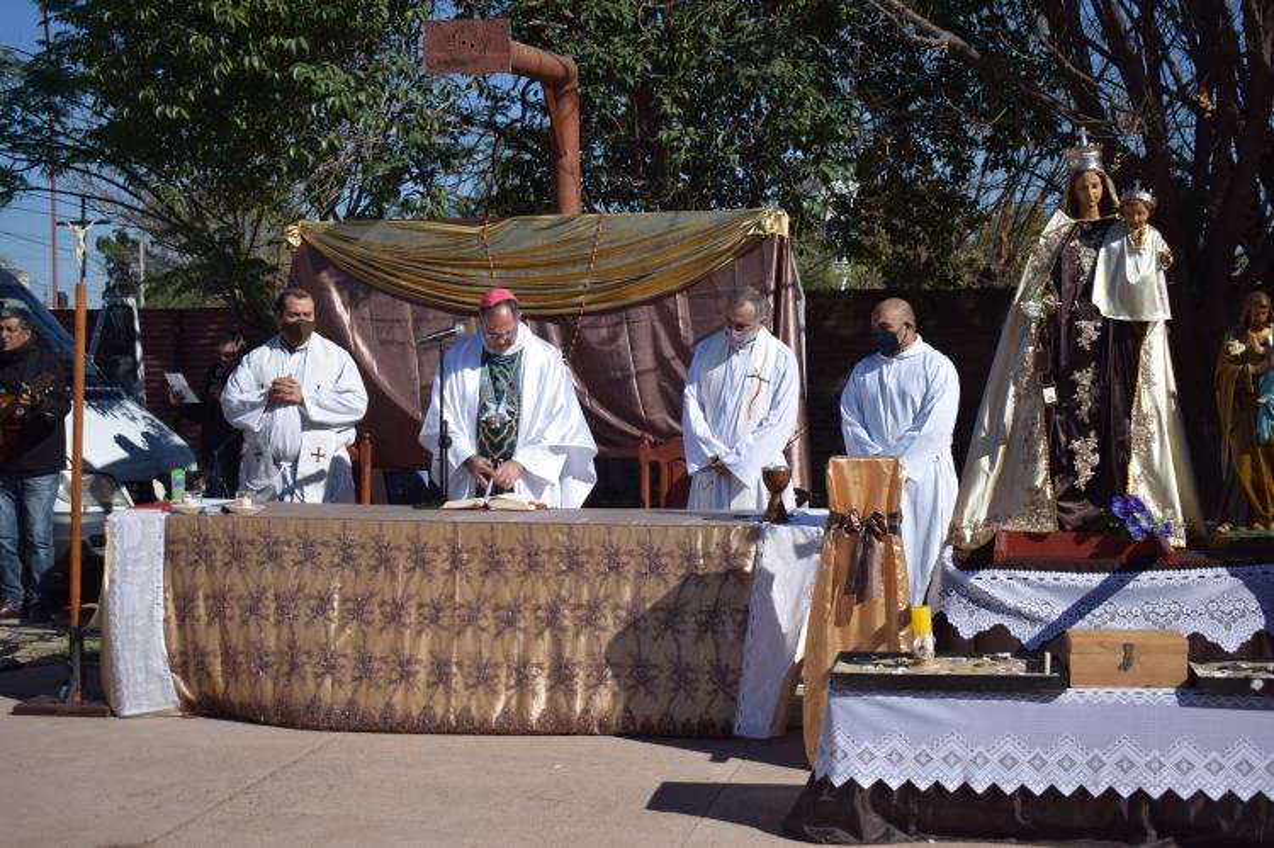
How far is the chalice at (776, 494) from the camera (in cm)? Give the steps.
Edge pixels: (776, 465), (776, 523)
True size parallel to the image plane ≈ 25.3 cm
Apparent size = 523 - 465 = 58 px
Focal length ≈ 1640 px
Distance from the camera = focal length · true size / apparent size = 1640 · 25.3 / 58 = 715.4 cm
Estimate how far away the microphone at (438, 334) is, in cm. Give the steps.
Edge pixels: (417, 343), (465, 327)
True size parallel to the image plane ≈ 24.7 cm
Apparent size = √((465 - 417)² + (343 - 327)²) = 51 px
Distance from the camera = focal length · true size / apparent size = 1640 · 24.7 / 51 = 794.3 cm
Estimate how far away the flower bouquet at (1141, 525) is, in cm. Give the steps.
Edge pixels: (1113, 499), (1172, 551)
True size parallel to the image plane ≈ 33.1 cm
Apparent size = √((1172 - 1113)² + (551 - 499)²) = 79 px
Distance from the camera = focal length · true size / apparent size = 1640 · 33.1 / 79 = 687.1 cm
